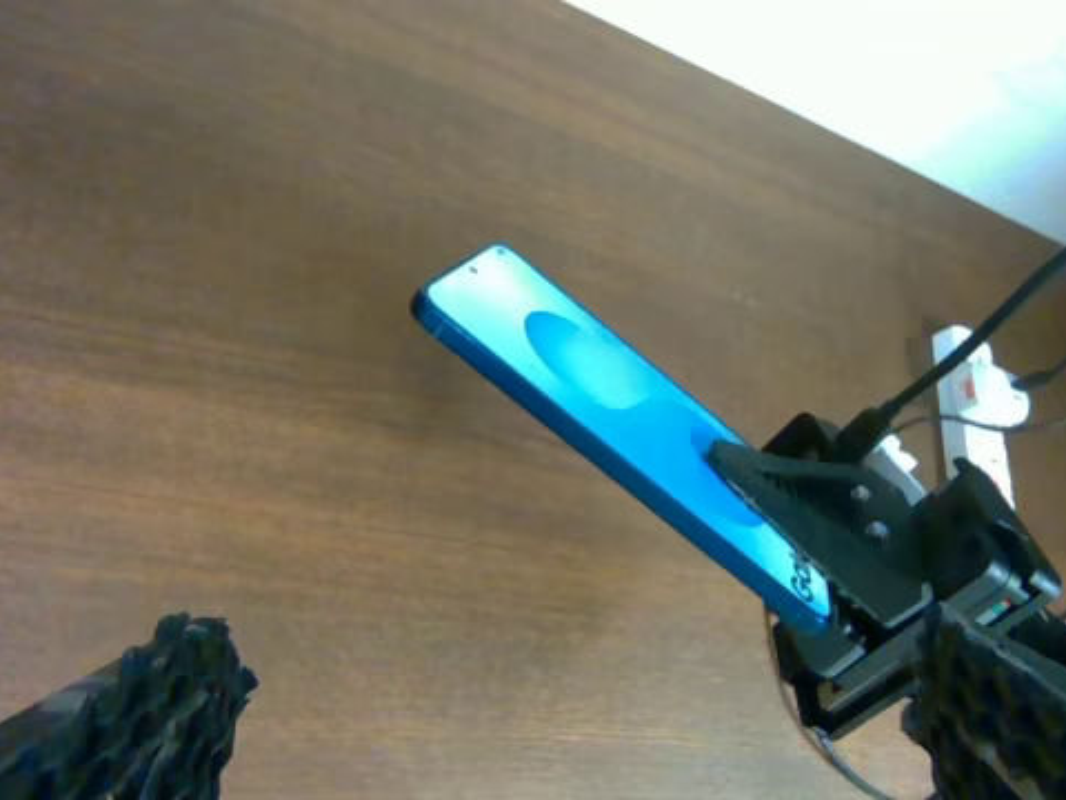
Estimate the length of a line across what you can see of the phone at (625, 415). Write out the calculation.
Actual size ≈ 15.4 cm
Edge pixels: (448, 272), (814, 568)
Apparent size = sqrt((814 - 448)^2 + (568 - 272)^2) = 471 px
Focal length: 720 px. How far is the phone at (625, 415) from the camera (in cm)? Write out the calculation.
Distance = focal length * actual size / apparent size = 720 * 15.4 / 471 = 23.5 cm
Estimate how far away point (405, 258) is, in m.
0.470
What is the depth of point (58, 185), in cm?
38.7
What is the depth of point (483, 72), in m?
0.556
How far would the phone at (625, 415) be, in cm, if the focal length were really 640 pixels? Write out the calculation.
Distance = focal length * actual size / apparent size = 640 * 15.4 / 471 = 20.9 cm
